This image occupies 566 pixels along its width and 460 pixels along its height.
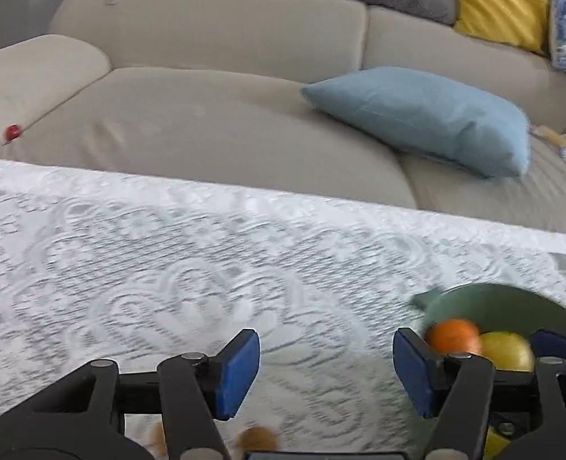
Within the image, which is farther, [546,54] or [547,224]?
[546,54]

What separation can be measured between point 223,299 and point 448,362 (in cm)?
29.0

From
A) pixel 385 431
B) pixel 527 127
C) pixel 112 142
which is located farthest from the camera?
pixel 527 127

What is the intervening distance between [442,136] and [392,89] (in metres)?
0.14

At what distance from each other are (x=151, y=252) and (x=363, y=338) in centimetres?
22.5

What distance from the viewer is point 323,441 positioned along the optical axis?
0.26 m

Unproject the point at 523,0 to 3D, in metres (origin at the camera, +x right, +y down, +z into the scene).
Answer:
(0.801, -0.800, 1.099)

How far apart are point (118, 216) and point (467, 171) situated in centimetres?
60.5

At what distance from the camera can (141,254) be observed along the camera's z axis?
40.8cm

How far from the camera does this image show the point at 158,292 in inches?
14.46

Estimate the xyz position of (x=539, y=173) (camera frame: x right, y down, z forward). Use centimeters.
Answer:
(56.2, -12.9, 79.0)

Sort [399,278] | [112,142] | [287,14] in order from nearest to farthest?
[399,278]
[112,142]
[287,14]

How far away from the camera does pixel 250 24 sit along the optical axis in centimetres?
111.1

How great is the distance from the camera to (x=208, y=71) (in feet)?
3.35

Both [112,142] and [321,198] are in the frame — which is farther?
[112,142]

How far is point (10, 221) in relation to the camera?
41.6 cm

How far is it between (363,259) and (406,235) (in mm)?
89

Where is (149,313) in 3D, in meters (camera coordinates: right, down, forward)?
(-0.116, 0.071, 0.344)

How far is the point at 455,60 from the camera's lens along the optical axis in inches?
45.71

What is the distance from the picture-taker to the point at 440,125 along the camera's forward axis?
700 millimetres

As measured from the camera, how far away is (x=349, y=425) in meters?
0.28

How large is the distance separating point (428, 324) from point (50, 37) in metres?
1.22

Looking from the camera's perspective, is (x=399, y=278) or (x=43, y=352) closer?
(x=43, y=352)
